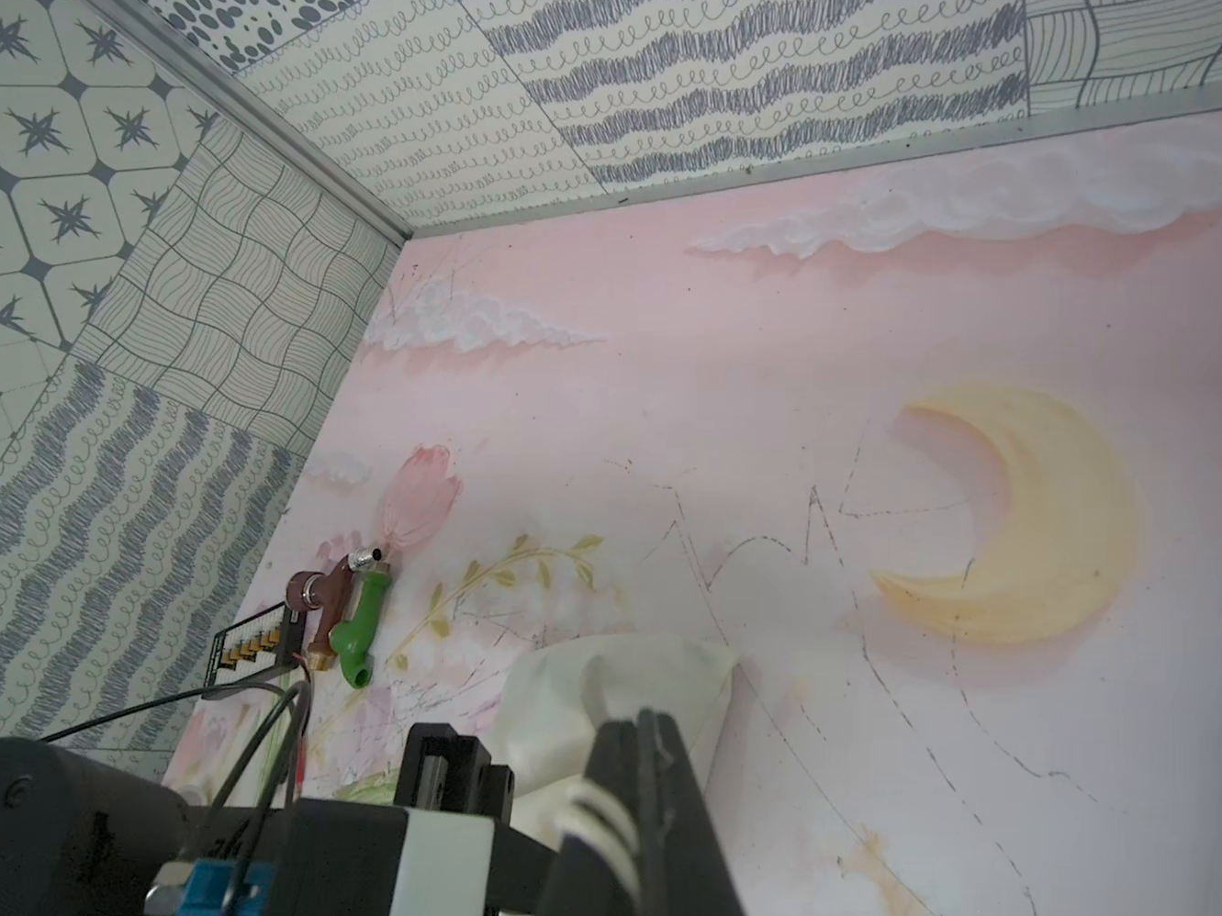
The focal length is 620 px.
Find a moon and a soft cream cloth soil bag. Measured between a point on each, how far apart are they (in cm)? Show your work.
Moon: pixel (1051, 567), depth: about 34.1 cm
Soft cream cloth soil bag: pixel (586, 682), depth: about 42.4 cm
Gap across the image: about 28.0 cm
Depth gap = 42.4 - 34.1 = 8.3 cm
Straight-line distance = sqrt(gap across the image^2 + depth gap^2) = sqrt(28.0^2 + 8.3^2) = 29.2 cm
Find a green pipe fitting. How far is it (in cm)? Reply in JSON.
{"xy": [372, 579], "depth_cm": 60.8}
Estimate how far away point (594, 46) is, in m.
0.538
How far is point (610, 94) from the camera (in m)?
0.582
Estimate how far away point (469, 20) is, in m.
0.556
